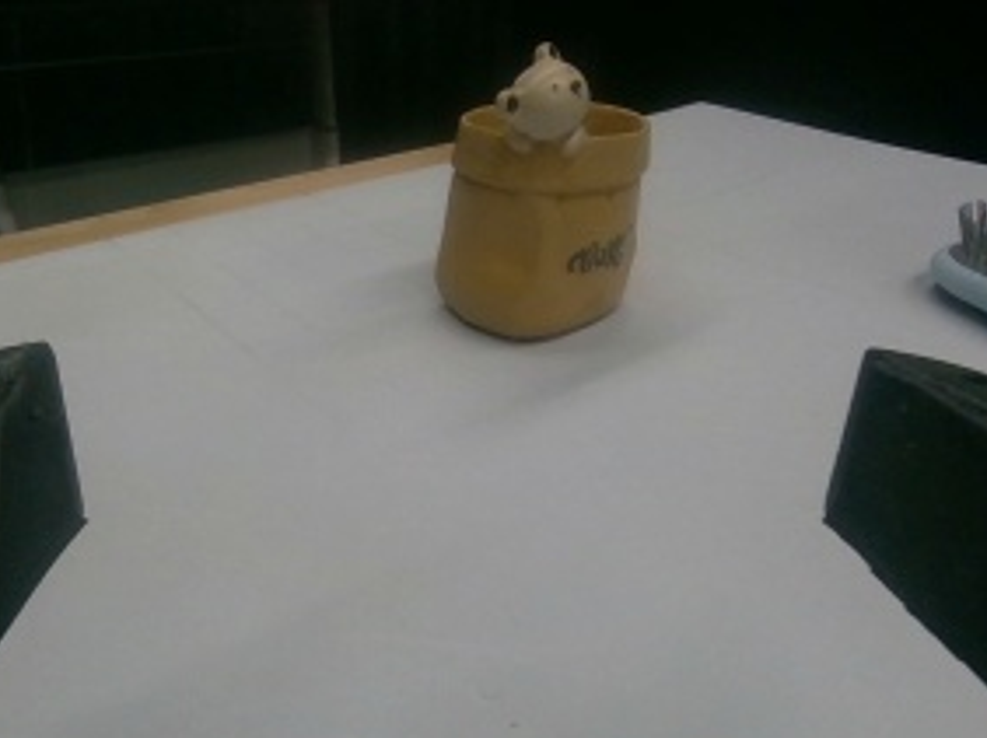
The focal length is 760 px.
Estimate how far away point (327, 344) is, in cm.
30.6
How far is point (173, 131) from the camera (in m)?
1.692
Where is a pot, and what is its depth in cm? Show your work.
Position in the image: (547, 218)
Opposite edges: (449, 207), (636, 233)
Size in pixels = √((636 - 449)² + (233 - 207)²) = 189 px
Physical size ≈ 7.6 cm
Depth = focal length · physical size / size in pixels = 760 · 7.6 / 189 = 30.6 cm
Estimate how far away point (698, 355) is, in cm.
30.1
